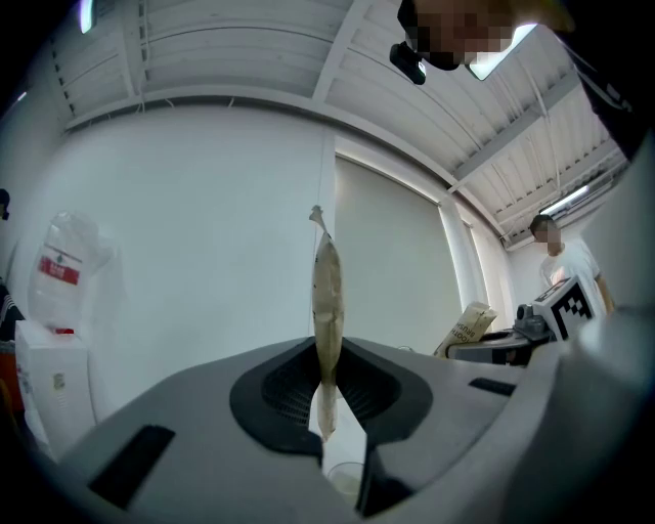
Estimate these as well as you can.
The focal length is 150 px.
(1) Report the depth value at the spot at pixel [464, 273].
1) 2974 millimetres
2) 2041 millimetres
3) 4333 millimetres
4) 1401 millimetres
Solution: 4
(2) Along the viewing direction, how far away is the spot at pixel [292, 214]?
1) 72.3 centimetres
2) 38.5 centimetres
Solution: 1
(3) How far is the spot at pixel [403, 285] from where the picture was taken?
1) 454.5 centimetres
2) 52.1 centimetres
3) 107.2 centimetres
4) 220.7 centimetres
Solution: 3
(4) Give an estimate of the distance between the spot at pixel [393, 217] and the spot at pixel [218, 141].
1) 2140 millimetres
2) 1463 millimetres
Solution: 2
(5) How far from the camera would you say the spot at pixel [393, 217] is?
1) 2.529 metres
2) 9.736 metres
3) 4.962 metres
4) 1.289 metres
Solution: 4
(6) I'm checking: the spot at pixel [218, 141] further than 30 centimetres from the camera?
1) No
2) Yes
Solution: 2
